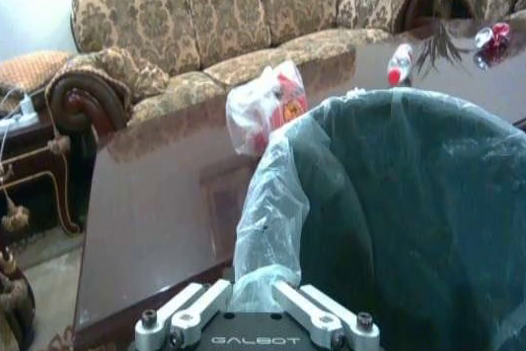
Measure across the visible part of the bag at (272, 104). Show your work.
Actual size ≈ 20.8 cm
Endpoints: (229, 133), (303, 85)
Size in pixels = √((303 - 229)² + (133 - 85)²) = 88 px
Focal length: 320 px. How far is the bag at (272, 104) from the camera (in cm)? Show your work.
Distance = focal length × actual size / size in pixels = 320 × 20.8 / 88 = 75.6 cm
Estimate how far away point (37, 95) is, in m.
1.77
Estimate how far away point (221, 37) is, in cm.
230.0
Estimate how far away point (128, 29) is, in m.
2.13
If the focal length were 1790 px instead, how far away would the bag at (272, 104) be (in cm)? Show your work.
Distance = focal length × actual size / size in pixels = 1790 × 20.8 / 88 = 423.1 cm
